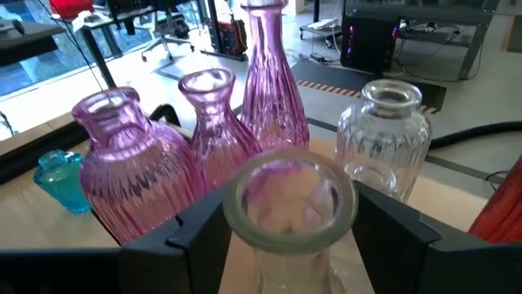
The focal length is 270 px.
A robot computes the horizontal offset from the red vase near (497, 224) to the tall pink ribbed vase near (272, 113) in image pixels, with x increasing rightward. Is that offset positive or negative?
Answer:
negative
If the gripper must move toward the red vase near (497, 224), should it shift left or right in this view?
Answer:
right
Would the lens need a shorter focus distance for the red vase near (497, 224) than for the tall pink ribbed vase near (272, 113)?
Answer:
yes
